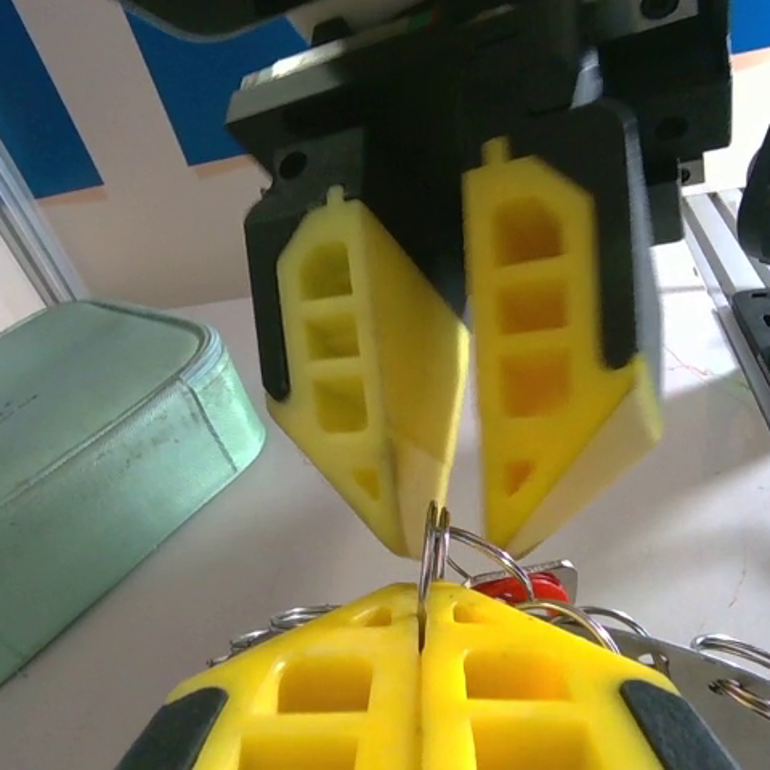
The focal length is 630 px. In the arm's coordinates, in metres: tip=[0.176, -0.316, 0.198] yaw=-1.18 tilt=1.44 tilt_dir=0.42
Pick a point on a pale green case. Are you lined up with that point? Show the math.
Pale green case: at (44, 464)
Going straight down, the gripper lands: below the image
Offset right in the image ≈ -0.230 m
Offset up in the image ≈ 0.202 m
Image right, in the arm's axes = (cos(yaw), sin(yaw)) = (cos(-1.18), sin(-1.18)) = (0.381, -0.925)
Image up, in the arm's axes = (-sin(yaw), cos(yaw)) = (0.925, 0.381)
Move = offset right · image right + offset up · image up = -0.230 · (0.381, -0.925) + 0.202 · (0.925, 0.381) = (0.099, 0.290) m
Goal = tip + move = (0.176, -0.316) + (0.099, 0.290) = (0.275, -0.026) m
Distance to move = √(0.099² + 0.290²) = 0.306 m
Lined up (within 0.02 m)? 0.306 ≥ 0.02, so no
